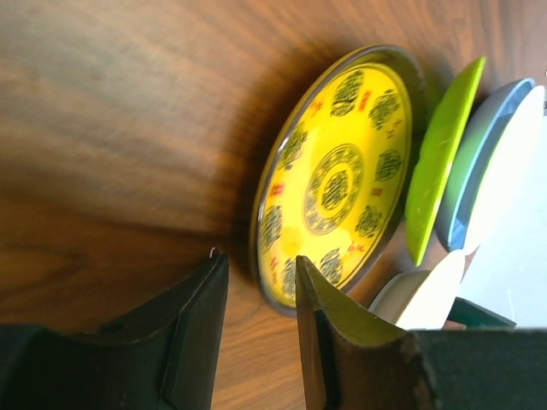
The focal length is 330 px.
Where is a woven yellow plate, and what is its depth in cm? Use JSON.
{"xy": [335, 177], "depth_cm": 18.4}
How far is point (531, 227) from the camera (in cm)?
69.9
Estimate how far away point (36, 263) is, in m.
0.10
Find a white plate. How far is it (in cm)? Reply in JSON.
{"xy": [416, 299], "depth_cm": 27.1}
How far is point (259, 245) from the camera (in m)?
0.14
